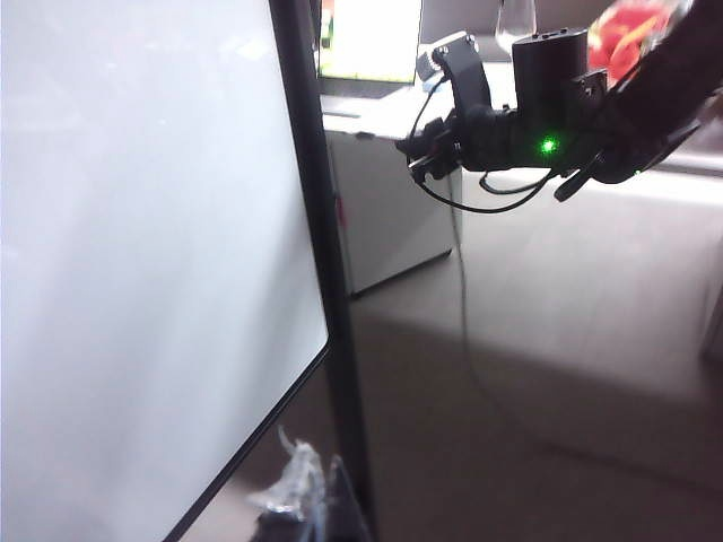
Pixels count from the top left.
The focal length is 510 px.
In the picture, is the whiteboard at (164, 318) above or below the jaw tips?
Above.
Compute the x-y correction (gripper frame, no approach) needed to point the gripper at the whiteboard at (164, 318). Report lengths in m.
Left: 0.150 m, down: 0.141 m.
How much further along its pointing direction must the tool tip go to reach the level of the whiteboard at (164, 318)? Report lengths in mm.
258 mm.
